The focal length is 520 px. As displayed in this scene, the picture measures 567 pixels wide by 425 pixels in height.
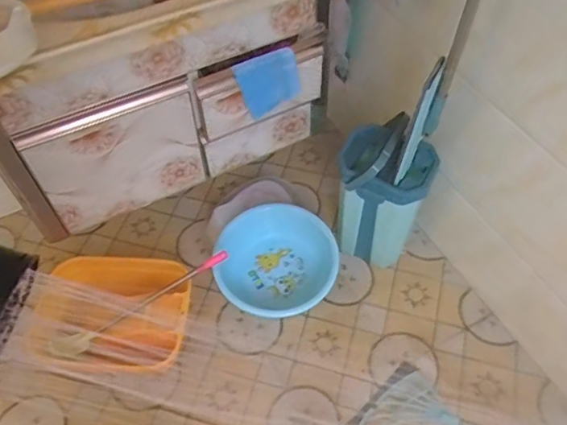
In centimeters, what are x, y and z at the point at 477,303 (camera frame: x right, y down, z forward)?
(54.3, 25.6, 147.0)

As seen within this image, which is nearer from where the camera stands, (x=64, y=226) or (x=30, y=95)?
(x=30, y=95)

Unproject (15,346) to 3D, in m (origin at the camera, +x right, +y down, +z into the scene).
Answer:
(-0.659, 0.330, 1.291)

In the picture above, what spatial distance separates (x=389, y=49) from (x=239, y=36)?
1.977ft

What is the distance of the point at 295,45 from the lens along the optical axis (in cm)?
109.2

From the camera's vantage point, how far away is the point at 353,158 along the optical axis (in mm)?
1324

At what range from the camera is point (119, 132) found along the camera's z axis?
1074 mm

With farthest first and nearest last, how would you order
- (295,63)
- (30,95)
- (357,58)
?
(357,58), (295,63), (30,95)

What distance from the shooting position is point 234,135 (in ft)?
4.016

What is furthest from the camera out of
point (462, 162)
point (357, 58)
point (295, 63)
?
point (357, 58)

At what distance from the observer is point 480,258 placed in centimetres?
142.3

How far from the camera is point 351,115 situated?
1.681m

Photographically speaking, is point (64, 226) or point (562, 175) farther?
point (64, 226)

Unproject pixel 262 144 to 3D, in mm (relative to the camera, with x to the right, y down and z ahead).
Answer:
(-54, -172, 1325)

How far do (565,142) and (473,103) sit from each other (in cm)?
22.6

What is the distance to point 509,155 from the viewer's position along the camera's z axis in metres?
1.120

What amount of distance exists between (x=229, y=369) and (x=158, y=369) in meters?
0.183

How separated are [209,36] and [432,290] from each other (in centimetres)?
93.5

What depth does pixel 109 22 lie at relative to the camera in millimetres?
888

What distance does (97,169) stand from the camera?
3.702 feet

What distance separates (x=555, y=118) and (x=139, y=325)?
1.085 meters

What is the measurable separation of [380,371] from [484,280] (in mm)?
385

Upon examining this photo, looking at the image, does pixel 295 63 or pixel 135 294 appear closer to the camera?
pixel 295 63
